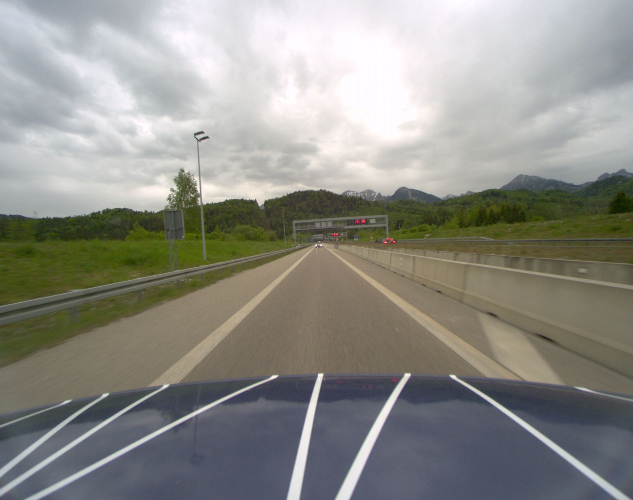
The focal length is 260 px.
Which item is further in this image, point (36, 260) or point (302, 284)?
point (36, 260)

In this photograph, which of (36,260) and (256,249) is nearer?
(36,260)

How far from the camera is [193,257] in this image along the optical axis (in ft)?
66.2

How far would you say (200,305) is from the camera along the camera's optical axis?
290 inches

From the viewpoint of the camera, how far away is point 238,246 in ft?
115

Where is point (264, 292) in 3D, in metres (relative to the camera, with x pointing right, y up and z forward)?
(-1.80, -1.47, 8.93)

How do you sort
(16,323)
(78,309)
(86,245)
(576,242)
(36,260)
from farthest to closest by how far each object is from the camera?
(576,242) > (86,245) > (36,260) > (78,309) > (16,323)

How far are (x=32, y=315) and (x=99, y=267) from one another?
10.3 meters

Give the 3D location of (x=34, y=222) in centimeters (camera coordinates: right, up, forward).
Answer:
(-1579, 155, 1474)

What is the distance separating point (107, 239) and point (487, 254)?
22.6m

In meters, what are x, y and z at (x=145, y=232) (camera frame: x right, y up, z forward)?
(-16.33, 1.69, 24.95)

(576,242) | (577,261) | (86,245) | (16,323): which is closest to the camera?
(16,323)

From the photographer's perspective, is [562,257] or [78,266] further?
[78,266]

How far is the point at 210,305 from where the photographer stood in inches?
292

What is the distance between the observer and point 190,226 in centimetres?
3672

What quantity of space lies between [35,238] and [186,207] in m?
23.2

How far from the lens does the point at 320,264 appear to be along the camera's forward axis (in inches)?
735

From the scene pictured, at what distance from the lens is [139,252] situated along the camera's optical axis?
16.8m

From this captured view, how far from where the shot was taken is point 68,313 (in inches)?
200

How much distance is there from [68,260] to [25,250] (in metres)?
1.50

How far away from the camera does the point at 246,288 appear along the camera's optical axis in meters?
10.0

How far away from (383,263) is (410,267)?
4796mm

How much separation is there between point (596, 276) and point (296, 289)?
26.4 ft
